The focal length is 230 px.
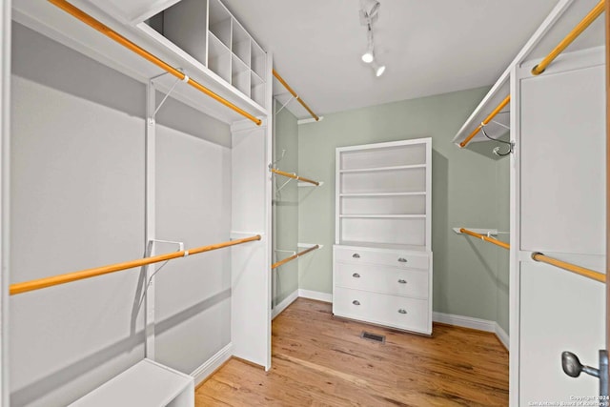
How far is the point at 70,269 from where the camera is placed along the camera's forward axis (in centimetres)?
97

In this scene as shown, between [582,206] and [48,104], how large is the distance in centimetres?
220

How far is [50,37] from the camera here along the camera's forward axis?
913mm

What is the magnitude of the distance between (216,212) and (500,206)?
2.60 metres

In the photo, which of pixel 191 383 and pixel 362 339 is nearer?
pixel 191 383

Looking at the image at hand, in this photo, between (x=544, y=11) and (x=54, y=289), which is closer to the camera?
(x=54, y=289)

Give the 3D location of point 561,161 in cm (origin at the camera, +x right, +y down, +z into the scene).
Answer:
(111, -18, 100)

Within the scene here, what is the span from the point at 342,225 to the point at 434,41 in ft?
6.54

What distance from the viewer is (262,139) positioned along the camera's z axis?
179 cm

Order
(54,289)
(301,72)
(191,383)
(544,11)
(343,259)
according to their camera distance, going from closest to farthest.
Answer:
(54,289) → (191,383) → (544,11) → (301,72) → (343,259)

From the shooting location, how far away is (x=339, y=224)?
9.17 ft

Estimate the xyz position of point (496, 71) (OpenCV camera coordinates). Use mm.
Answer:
(1741, -1207, 2115)

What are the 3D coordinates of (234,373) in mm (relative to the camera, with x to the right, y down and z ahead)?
(-525, 1272, 1741)

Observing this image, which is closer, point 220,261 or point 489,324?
point 220,261

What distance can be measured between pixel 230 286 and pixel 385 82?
2.40 metres

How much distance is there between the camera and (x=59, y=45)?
946mm

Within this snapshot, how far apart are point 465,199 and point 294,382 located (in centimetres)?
235

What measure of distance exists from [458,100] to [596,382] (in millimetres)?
2477

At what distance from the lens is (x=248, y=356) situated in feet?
6.10

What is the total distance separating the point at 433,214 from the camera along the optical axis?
2596 millimetres

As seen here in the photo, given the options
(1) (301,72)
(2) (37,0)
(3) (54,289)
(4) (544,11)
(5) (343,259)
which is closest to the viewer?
(2) (37,0)

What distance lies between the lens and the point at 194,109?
1.60 meters

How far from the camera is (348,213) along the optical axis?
290 cm
